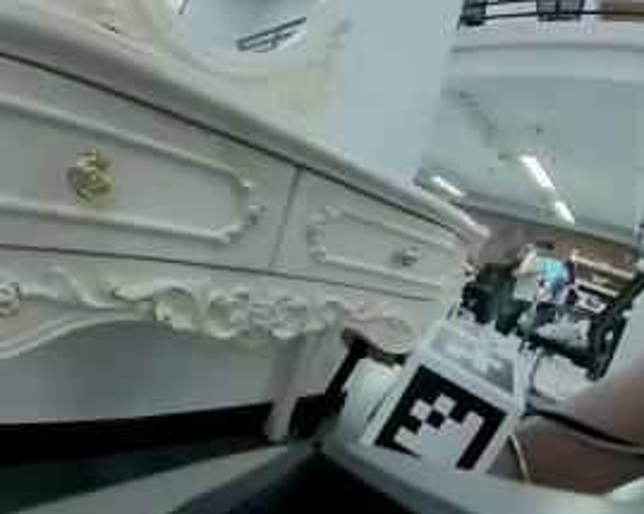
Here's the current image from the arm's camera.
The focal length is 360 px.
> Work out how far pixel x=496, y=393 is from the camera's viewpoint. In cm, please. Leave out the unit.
16.2
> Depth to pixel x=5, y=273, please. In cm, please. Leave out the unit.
20.0
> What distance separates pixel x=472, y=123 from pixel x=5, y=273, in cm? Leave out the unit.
464.4
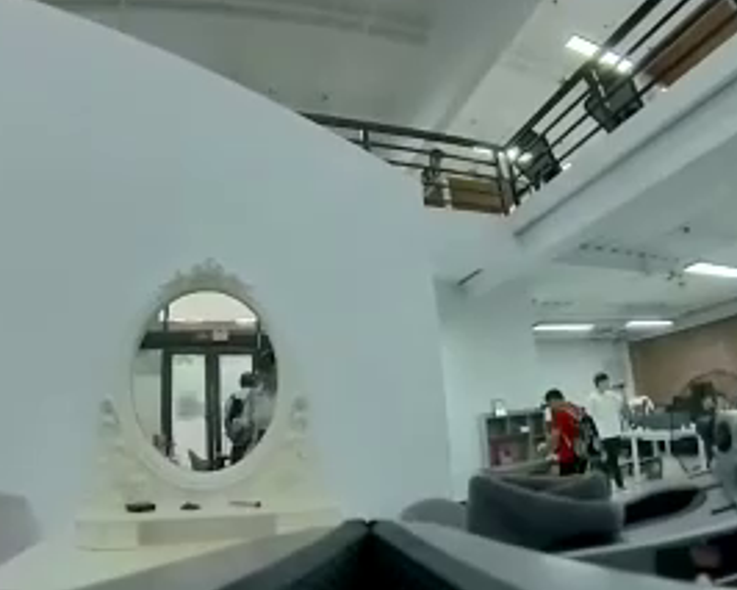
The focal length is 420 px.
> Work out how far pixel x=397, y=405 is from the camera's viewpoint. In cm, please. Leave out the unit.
137.2
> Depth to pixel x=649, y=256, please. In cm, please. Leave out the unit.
401.8
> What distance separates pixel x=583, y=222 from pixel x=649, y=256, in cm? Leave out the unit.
167.0
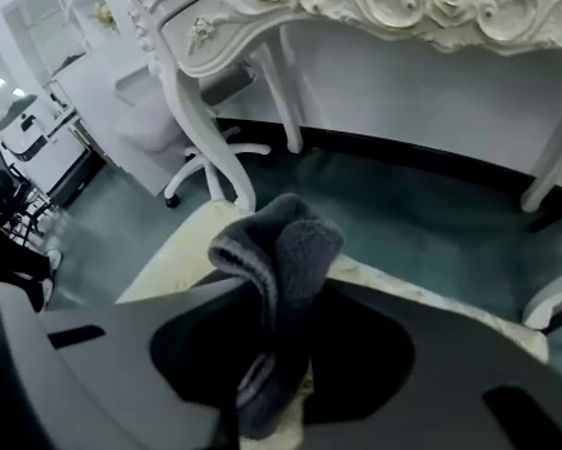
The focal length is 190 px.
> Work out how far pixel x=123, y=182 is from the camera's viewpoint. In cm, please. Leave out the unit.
119.6
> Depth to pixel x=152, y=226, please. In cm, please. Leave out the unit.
87.9
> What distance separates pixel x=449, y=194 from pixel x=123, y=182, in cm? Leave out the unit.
188.0
